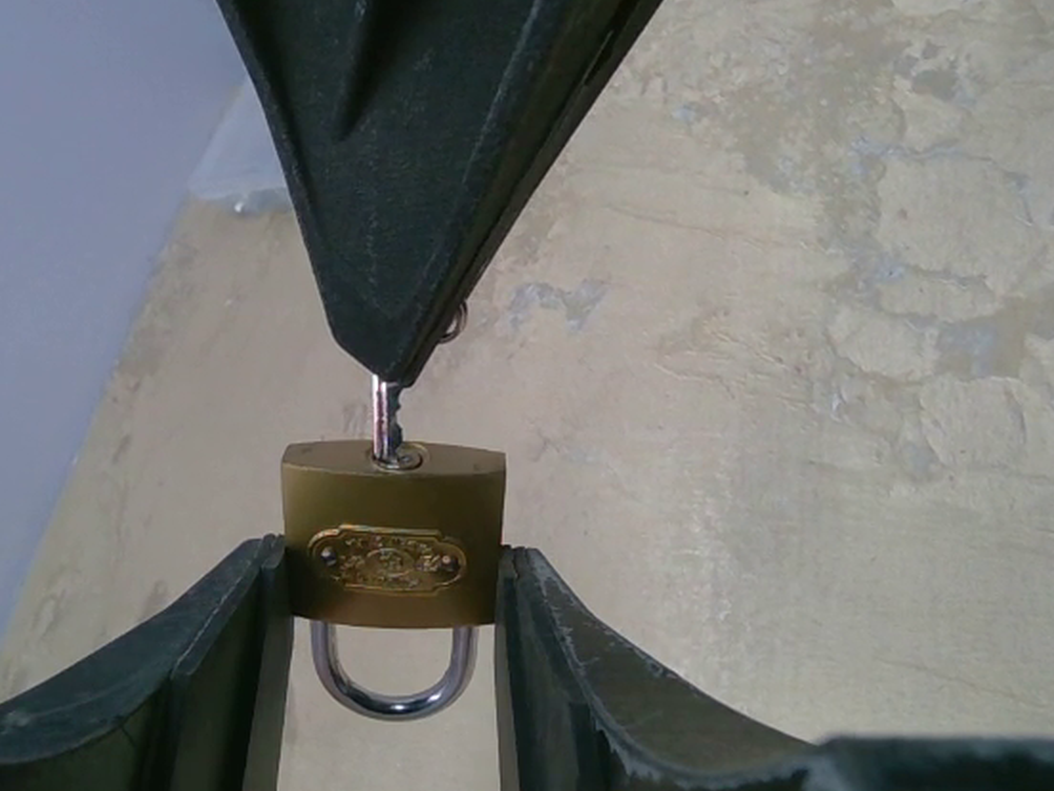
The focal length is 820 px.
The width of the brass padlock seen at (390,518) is 0.035 m.
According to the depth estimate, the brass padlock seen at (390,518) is 0.133 m from the camera.
